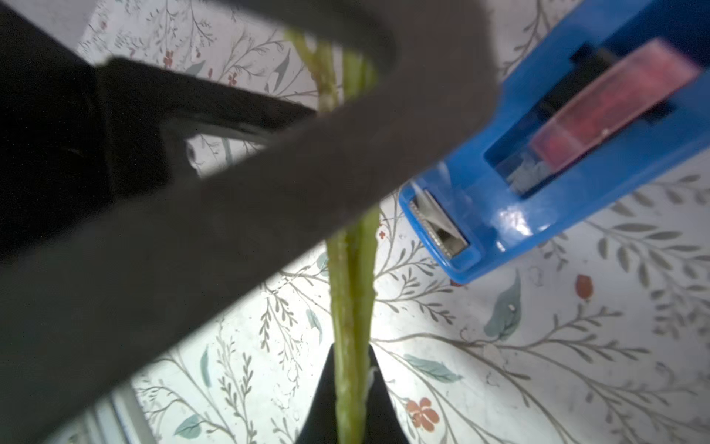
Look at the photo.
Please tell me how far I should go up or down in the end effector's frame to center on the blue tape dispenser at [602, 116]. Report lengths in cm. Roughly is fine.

8 cm up

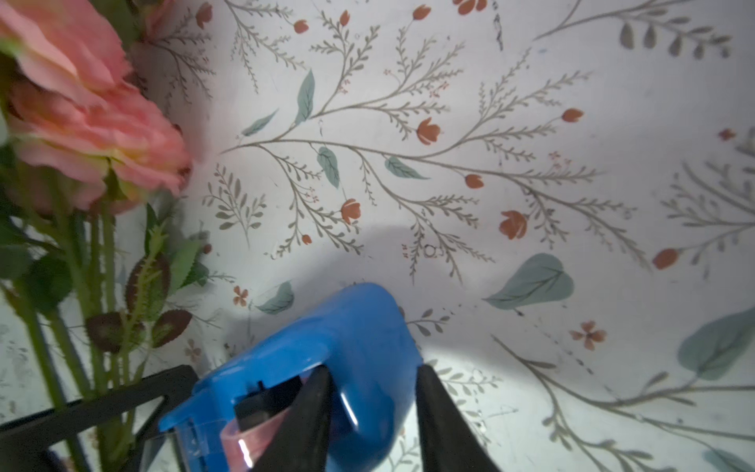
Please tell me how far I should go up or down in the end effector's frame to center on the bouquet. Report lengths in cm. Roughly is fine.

6 cm up

